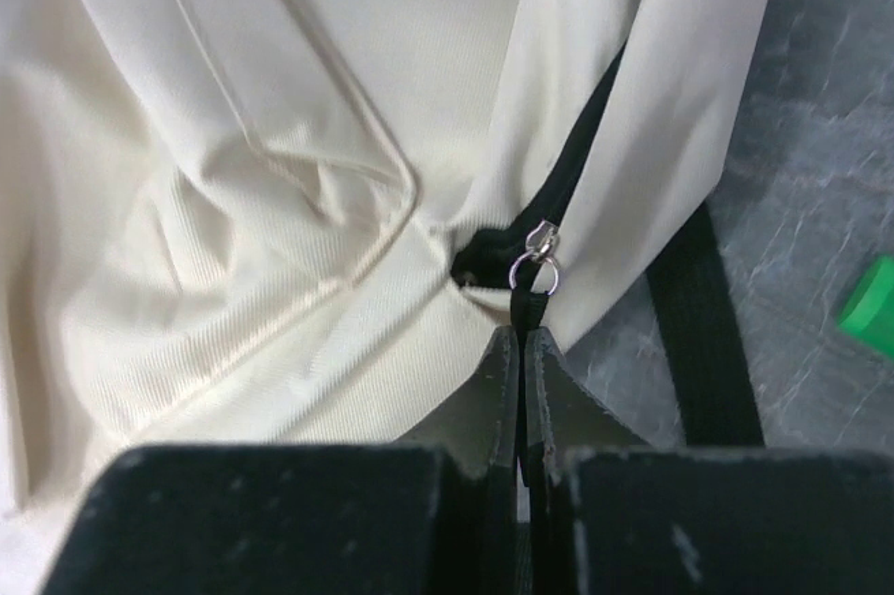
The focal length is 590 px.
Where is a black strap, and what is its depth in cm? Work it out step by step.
Pixel: (684, 273)
Opposite edges: (662, 341), (736, 323)
Span in pixels = √((736 - 662)² + (341 - 323)²) = 76 px
Actual span ≈ 2.5 cm
Depth = focal length · actual span / span in pixels = 590 · 2.5 / 76 = 19.4 cm
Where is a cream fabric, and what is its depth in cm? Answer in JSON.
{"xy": [258, 116], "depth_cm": 19.0}
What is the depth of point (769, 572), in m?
0.03
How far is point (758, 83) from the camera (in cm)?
19.8
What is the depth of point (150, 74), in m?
0.19
